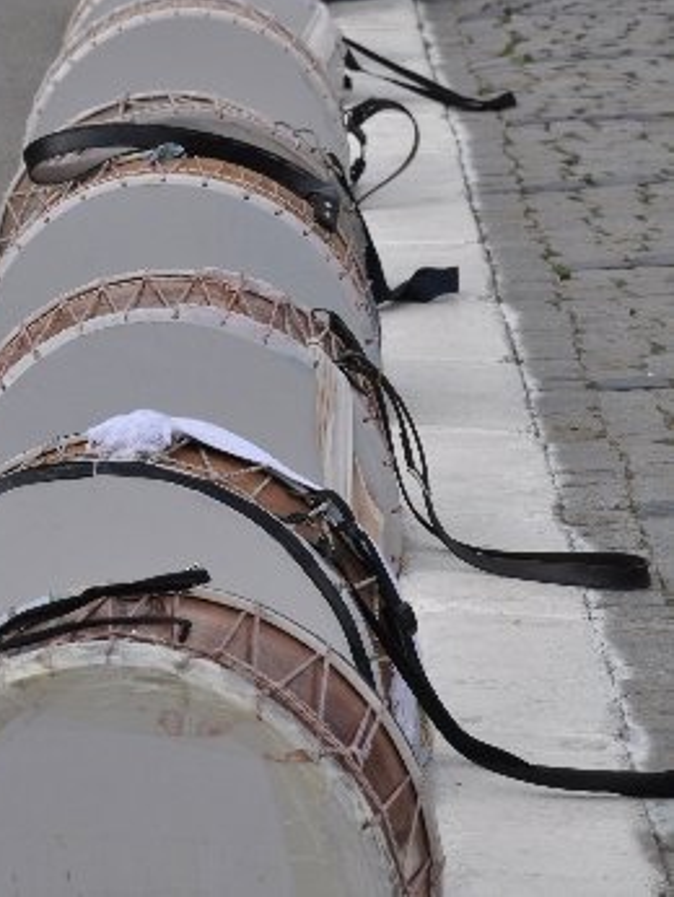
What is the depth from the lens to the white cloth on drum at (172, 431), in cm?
912.8
